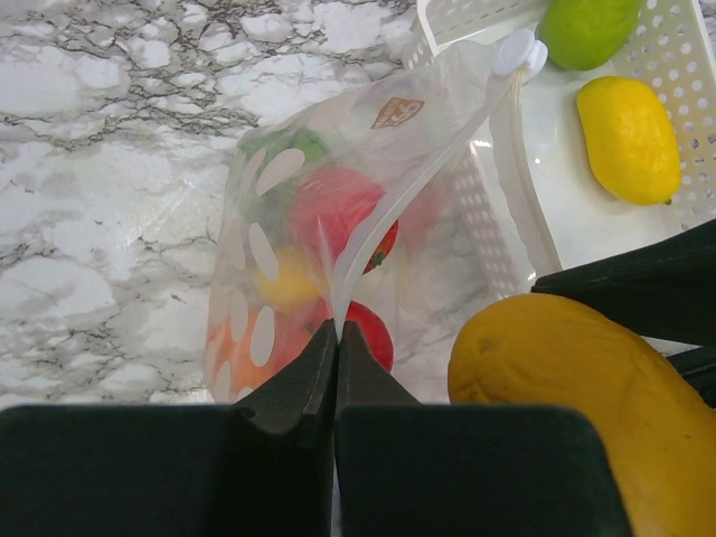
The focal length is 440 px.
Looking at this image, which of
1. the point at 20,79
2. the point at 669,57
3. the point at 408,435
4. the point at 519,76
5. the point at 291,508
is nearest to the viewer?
the point at 408,435

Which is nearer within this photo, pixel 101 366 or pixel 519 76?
pixel 519 76

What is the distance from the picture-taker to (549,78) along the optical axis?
395 millimetres

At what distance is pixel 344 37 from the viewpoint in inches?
14.37

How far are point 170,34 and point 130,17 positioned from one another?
3.1 centimetres

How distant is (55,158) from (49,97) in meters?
0.046

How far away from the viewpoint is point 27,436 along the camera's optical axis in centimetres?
3.1

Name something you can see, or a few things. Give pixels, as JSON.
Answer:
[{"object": "bag", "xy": [270, 224]}]

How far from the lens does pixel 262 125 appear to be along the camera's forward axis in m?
0.359

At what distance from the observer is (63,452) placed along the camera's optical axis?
0.031m

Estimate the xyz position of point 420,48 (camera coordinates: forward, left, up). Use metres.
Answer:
(0.326, -0.044, 0.169)

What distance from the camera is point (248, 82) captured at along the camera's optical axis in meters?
0.355

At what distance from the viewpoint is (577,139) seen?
0.403 metres

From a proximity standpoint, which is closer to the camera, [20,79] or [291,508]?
[291,508]

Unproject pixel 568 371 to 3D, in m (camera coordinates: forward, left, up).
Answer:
(0.099, -0.047, -0.022)

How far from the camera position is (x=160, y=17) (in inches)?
13.44

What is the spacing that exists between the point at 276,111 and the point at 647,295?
1.037ft

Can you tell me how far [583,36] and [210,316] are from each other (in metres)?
0.368
